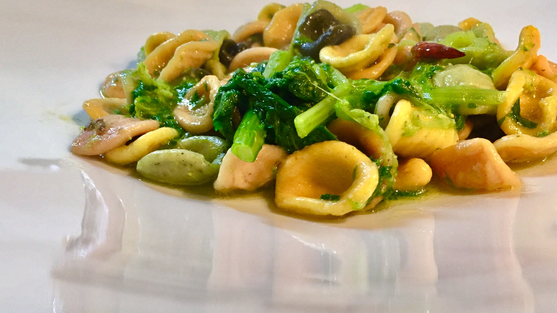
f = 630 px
> Can you tell if the pasta piece @ (325, 179) is more than 0.089 m away from the camera?
Options: Yes | No
Yes
> Can you tell if the black olive @ (327, 40) is more than 0.4 m away from the camera?
Options: Yes | No
No
> Can you tell if the broccoli rabe stem @ (465, 96) is more than 0.37 m away from the camera?
Options: No | Yes
No
